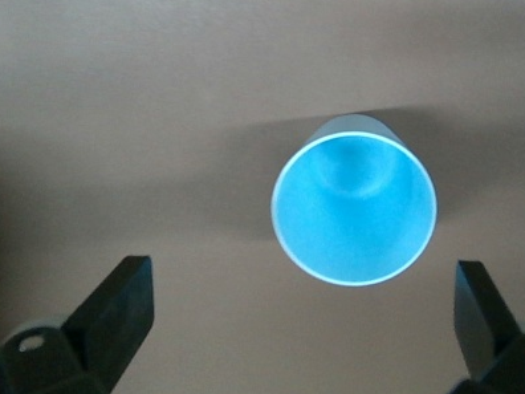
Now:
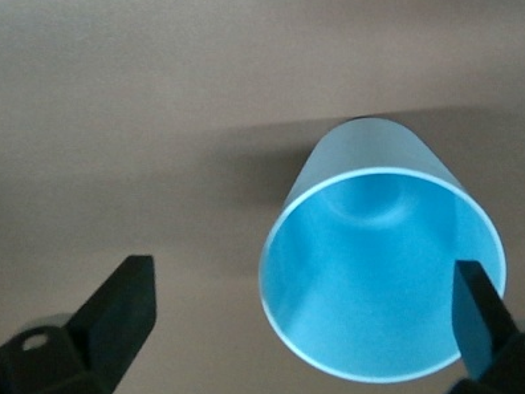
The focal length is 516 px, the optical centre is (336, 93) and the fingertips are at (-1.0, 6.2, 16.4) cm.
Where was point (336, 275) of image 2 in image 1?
[325, 222]
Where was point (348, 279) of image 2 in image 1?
[334, 222]
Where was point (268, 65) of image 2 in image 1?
[280, 77]
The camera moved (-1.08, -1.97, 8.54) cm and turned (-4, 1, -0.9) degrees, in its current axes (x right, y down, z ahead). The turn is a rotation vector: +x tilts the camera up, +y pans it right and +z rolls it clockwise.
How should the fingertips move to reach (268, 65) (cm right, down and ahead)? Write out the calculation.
Same point in image 1: (280, 77)
Lens distortion: small
Corrected for the turn = (280, 77) rotated by (4, -1, 0.9) degrees = (271, 40)
Disparity in y = 40 - 65 = -25 px
Pixels from centre = 40 - 93 = -53 px
Depth = (focal length * move down - pixels from centre * move ahead) / disparity = (516 * (-1.97) - (-53) * 8.54) / (-25) = (-1016.52 - (-452.62)) / (-25) = -563.9 / (-25) = 22.6 cm
Right of the camera = (x - centre x) * depth / focal length = (268 - 336) * 22.6 / 516 = -3.0 cm
Down from the camera = (y - centre y) * depth / focal length = (65 - 93) * 22.6 / 516 = -1.2 cm
From the fingertips = (right, down, depth) - fingertips = (-3.0, -1.2, 22.6) - (-1.0, 6.2, 16.4) = (-2.0, -7.4, 6.2) cm
Between the fingers? no
